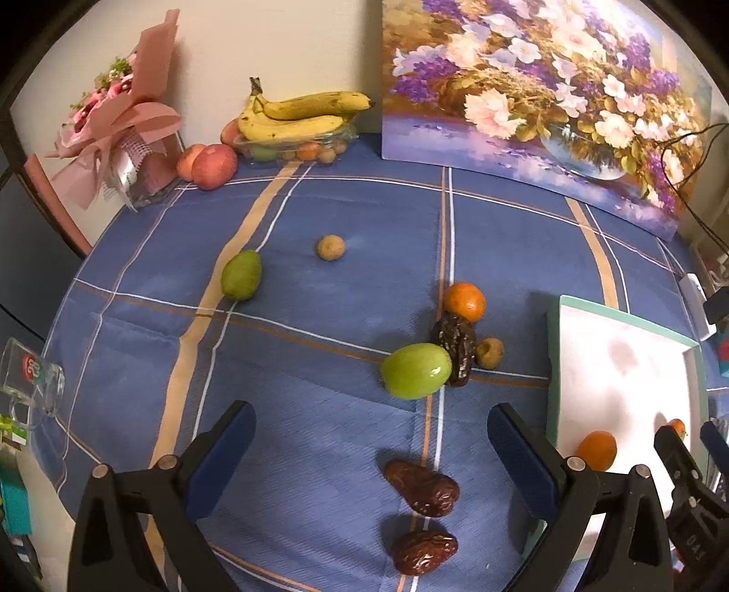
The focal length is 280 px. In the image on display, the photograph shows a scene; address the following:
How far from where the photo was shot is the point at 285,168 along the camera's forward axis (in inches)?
14.47

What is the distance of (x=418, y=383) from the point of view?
18.2 centimetres

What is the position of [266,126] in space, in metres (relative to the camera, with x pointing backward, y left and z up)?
(-0.324, 0.152, 0.289)

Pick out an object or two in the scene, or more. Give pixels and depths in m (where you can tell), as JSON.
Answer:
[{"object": "orange", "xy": [463, 301], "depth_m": 0.216}, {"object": "small brown fruit", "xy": [490, 353], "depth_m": 0.203}, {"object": "little brown ball", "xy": [331, 247], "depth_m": 0.260}, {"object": "glass mug", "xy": [31, 380]}, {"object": "green fruit", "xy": [415, 371], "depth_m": 0.182}, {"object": "wall stand bananas", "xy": [300, 116], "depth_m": 0.330}]

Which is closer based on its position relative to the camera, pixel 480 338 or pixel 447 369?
pixel 447 369

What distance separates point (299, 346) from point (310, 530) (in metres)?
0.151

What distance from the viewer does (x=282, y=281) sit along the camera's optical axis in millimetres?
261

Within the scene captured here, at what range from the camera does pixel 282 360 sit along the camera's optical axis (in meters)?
0.224

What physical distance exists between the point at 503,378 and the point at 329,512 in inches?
6.79

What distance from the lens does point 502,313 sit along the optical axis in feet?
0.776

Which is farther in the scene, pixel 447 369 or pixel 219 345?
pixel 219 345

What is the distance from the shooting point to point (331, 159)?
1.162 ft

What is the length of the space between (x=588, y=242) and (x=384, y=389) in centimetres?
32.5

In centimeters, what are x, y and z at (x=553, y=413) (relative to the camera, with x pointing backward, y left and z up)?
(-17.4, -14.4, -7.3)

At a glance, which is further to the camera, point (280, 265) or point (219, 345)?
point (280, 265)

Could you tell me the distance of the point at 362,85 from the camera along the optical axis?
13.04 inches

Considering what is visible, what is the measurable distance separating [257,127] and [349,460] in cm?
44.0

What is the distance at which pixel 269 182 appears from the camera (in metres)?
0.347
